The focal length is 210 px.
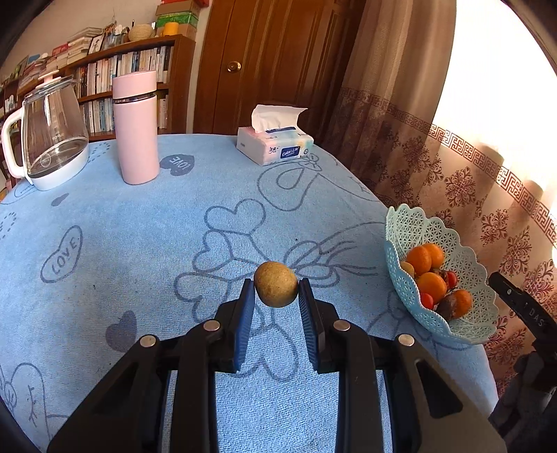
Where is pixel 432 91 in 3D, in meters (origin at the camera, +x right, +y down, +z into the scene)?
(0.617, -0.547, 0.539)

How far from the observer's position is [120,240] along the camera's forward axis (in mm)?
187

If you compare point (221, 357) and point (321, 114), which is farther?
point (321, 114)

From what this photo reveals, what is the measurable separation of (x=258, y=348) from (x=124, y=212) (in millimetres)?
218

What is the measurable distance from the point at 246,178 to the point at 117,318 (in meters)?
0.256

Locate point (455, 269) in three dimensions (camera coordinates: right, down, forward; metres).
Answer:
(0.278, 0.061, 0.241)

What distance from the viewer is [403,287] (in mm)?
165

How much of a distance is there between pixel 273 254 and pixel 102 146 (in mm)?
438

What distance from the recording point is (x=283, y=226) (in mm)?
257

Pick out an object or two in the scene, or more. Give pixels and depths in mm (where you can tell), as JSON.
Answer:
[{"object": "tissue pack", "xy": [274, 148], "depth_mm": 355}, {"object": "round tan fruit", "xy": [275, 284], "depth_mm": 112}, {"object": "glass kettle", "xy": [52, 136]}, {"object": "pink flask", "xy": [136, 127], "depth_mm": 211}]

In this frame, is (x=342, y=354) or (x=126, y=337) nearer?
(x=342, y=354)

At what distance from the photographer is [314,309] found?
89mm

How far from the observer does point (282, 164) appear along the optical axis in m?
0.380

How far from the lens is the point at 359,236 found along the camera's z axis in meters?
0.273

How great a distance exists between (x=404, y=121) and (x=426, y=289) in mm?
797

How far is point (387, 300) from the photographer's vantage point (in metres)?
0.203

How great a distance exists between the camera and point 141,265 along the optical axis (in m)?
0.175

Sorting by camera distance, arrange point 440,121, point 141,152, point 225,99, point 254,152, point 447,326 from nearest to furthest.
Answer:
point 447,326 → point 141,152 → point 254,152 → point 440,121 → point 225,99
